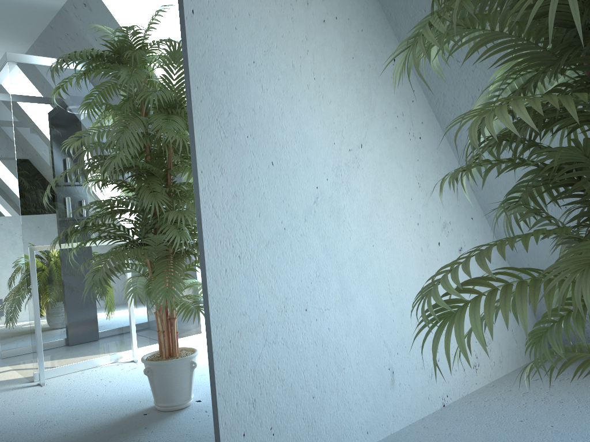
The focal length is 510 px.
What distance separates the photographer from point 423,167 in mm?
2276

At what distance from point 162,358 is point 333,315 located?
2.19 ft

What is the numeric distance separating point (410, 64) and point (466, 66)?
912mm

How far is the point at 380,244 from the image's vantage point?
6.75 feet

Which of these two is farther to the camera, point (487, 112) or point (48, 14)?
point (48, 14)

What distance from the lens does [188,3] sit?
5.08 feet

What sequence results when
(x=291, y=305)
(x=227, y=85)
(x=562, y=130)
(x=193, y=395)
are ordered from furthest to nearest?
(x=291, y=305)
(x=227, y=85)
(x=193, y=395)
(x=562, y=130)

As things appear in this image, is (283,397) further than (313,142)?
No

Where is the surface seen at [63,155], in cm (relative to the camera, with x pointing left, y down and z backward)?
(59, -17, -131)

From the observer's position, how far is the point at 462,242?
245cm

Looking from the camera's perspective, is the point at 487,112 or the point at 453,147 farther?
the point at 453,147

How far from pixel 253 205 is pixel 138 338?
54 centimetres

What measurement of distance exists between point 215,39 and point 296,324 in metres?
0.97

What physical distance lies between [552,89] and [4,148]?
122cm

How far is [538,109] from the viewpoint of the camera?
2.38 ft

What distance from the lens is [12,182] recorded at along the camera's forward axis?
48.3 inches

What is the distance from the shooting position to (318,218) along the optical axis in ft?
6.06

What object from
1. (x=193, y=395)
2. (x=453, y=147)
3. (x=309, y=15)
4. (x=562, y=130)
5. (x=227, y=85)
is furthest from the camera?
(x=453, y=147)

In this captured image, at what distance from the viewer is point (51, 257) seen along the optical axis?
1.27 meters

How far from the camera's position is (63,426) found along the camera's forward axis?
1269 millimetres

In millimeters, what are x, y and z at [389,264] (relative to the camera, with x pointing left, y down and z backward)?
(-387, 178, -2086)

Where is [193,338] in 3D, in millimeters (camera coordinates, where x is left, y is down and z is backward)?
(301, 347, -1513)

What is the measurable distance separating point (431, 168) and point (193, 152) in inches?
47.2
